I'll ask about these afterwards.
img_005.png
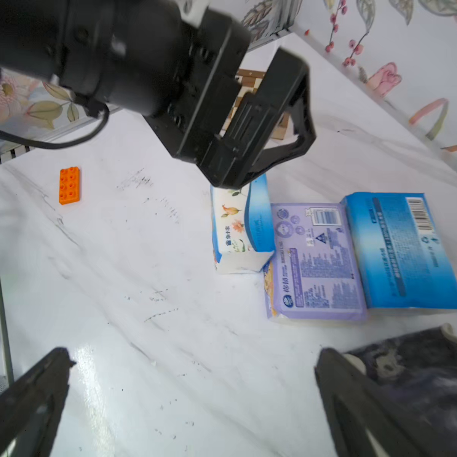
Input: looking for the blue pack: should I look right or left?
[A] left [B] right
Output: B
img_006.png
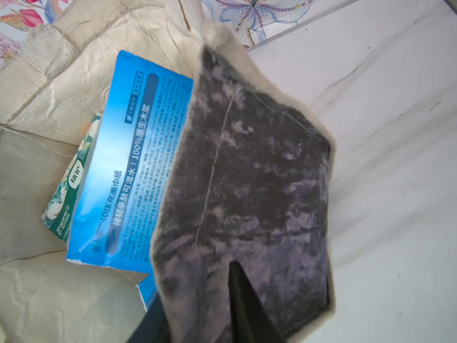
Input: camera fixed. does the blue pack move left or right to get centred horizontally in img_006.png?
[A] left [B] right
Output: B
